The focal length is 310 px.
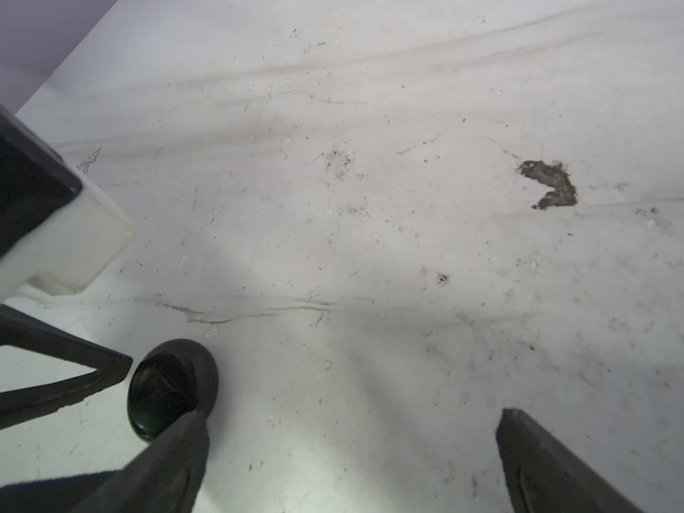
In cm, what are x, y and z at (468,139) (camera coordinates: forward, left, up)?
(18.3, -7.6, 6.5)

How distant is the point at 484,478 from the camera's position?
0.13 meters

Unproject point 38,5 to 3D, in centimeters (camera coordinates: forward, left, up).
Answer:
(36.7, 35.6, 27.5)

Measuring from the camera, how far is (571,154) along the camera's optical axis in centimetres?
16.2

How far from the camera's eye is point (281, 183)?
213 millimetres

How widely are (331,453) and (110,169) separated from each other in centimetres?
28.4

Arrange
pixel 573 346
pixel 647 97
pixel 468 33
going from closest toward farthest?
pixel 573 346 → pixel 647 97 → pixel 468 33

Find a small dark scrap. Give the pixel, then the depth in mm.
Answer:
[565,191], 156 mm

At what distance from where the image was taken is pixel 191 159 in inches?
9.79

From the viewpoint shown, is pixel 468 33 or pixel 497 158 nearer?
pixel 497 158

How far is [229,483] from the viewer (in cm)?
15.7

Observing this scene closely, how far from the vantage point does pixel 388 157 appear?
195 mm

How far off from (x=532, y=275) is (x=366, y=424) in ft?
0.34

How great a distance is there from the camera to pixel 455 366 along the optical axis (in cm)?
14.5

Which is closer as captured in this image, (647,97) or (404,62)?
(647,97)

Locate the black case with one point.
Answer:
(171,393)

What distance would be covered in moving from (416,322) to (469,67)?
0.522ft

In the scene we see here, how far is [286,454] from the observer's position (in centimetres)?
15.4

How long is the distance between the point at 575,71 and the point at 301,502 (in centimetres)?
26.0
